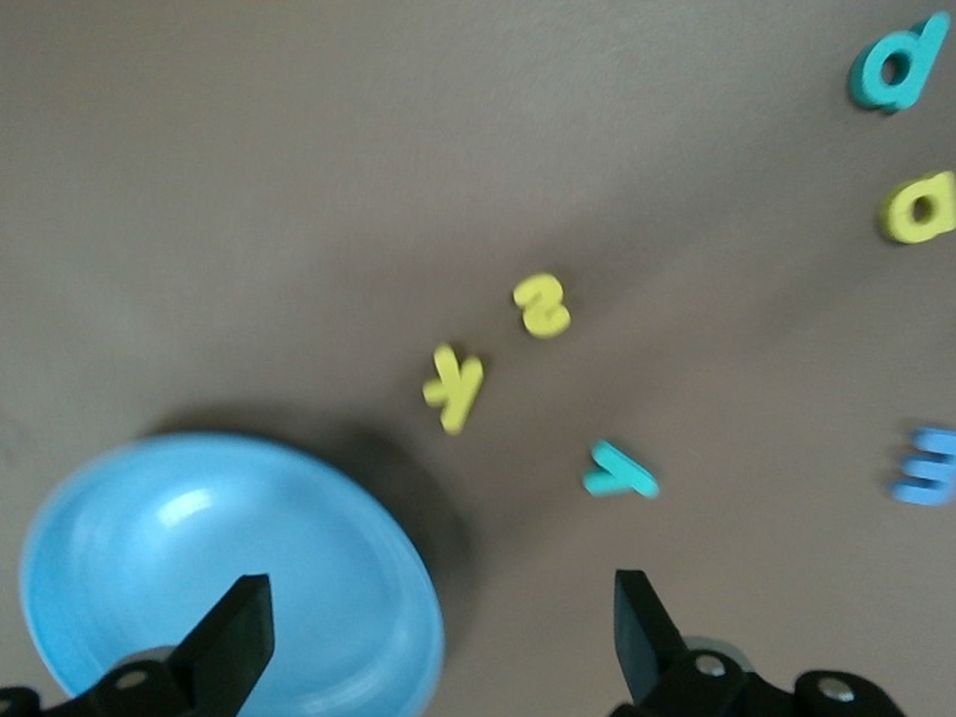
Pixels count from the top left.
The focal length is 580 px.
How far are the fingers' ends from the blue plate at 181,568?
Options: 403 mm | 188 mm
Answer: 188 mm
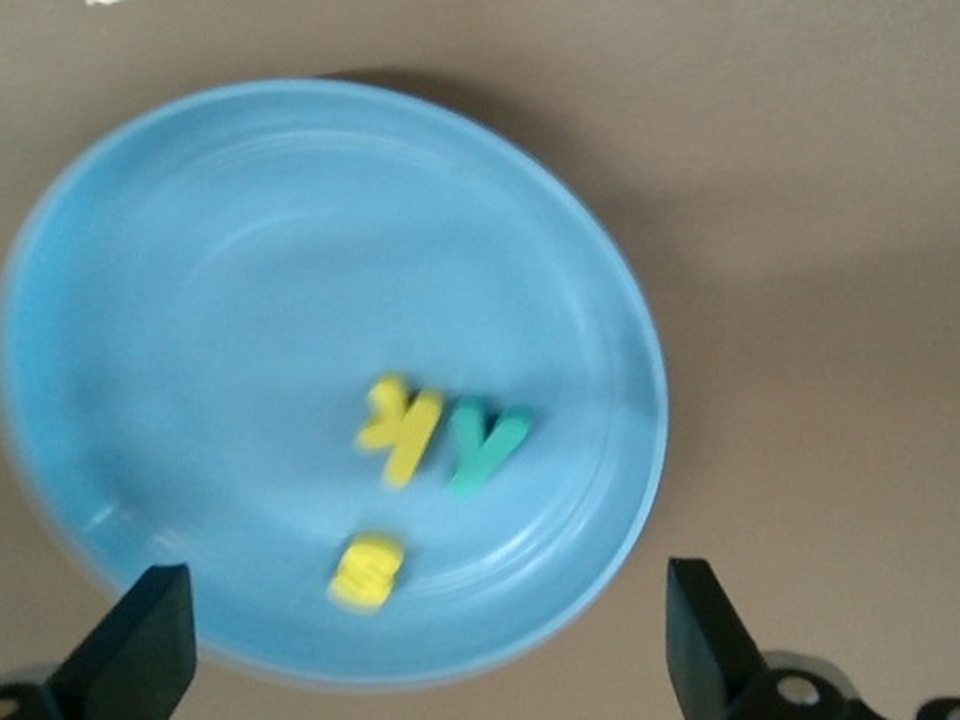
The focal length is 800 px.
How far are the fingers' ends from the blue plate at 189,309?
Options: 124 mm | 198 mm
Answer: 124 mm
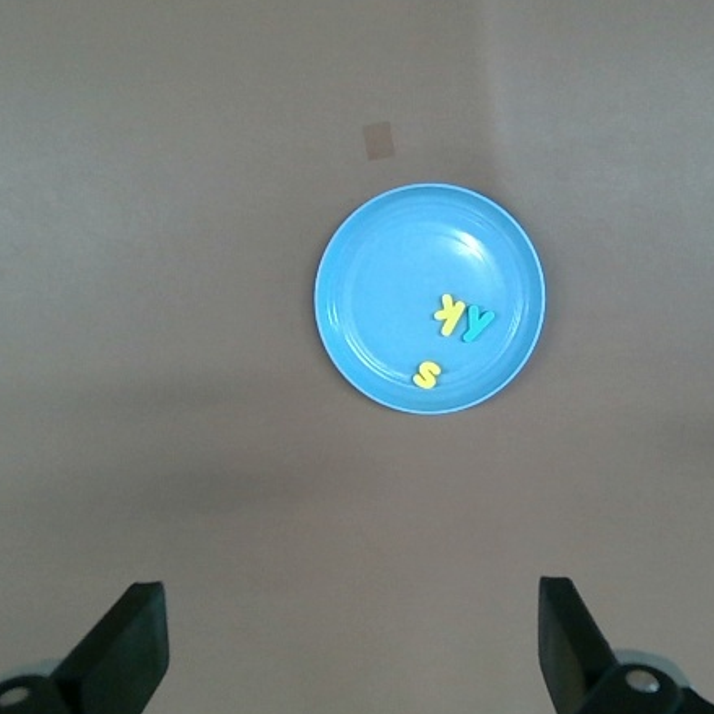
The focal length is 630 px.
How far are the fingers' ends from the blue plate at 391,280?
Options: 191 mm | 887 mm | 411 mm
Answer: 411 mm
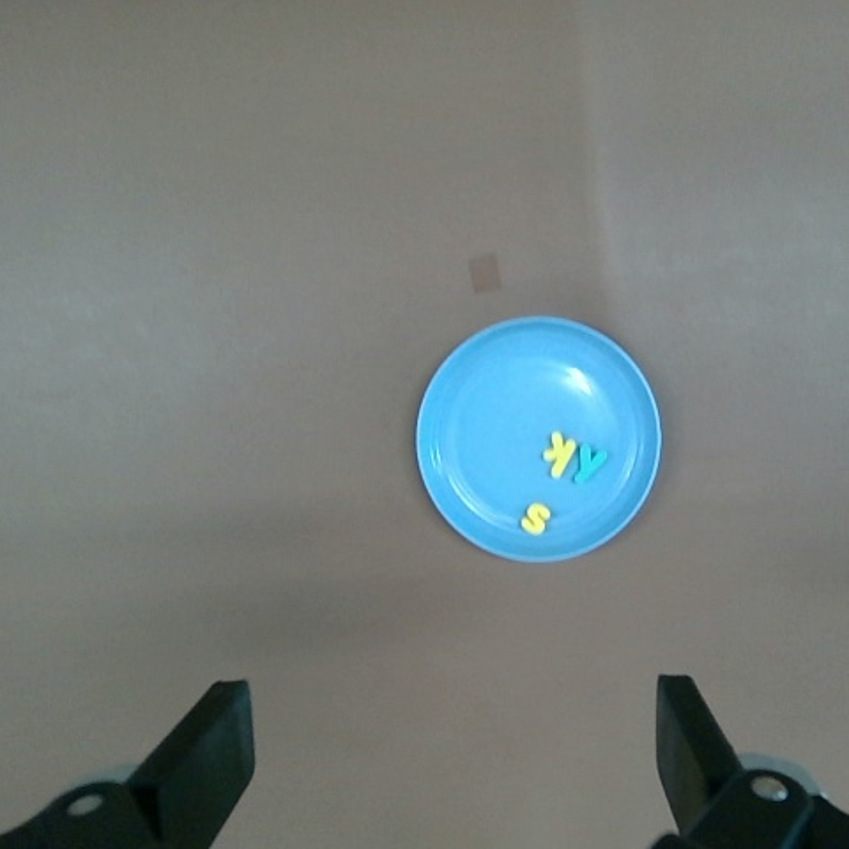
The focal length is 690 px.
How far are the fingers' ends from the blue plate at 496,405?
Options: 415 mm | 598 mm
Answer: 415 mm
